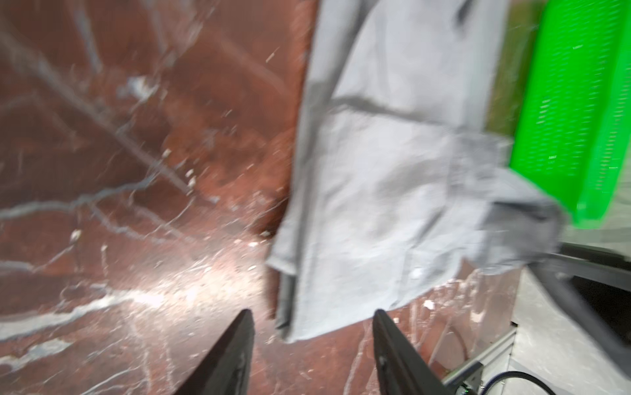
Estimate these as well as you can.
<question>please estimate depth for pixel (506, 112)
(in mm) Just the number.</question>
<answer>353</answer>
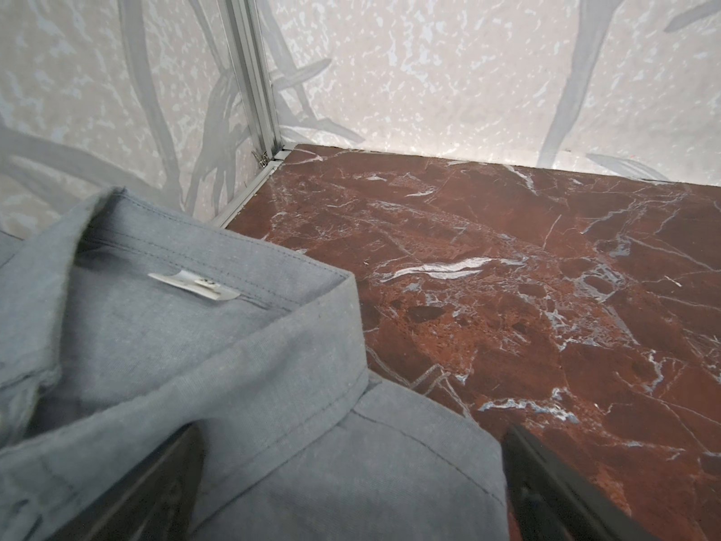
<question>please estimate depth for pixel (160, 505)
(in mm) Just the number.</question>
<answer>74</answer>
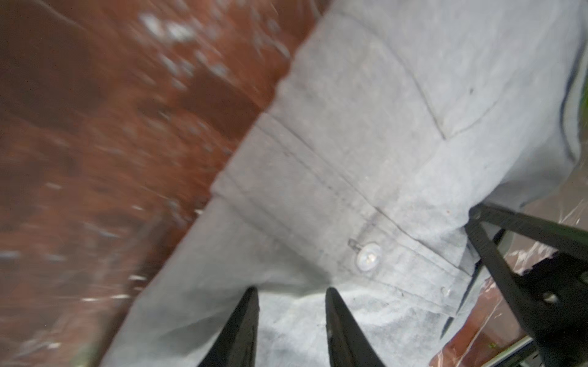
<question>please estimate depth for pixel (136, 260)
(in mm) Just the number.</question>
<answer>97</answer>
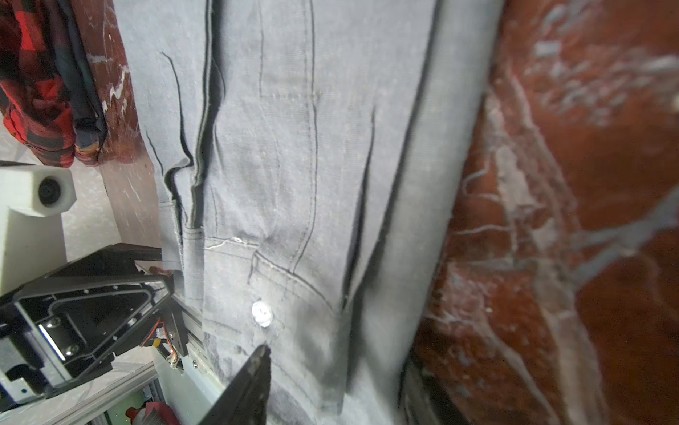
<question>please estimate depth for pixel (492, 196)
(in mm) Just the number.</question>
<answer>66</answer>
